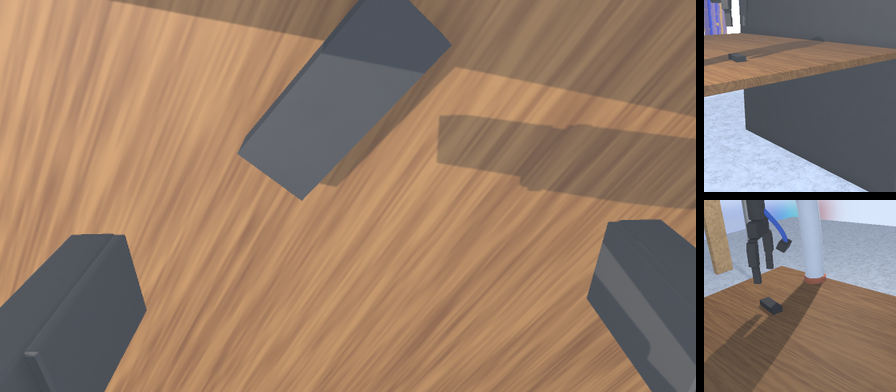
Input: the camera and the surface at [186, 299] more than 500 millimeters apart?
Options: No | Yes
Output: No
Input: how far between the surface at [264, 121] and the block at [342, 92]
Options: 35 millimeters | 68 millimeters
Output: 35 millimeters
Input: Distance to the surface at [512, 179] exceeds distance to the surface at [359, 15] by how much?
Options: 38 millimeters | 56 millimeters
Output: 56 millimeters
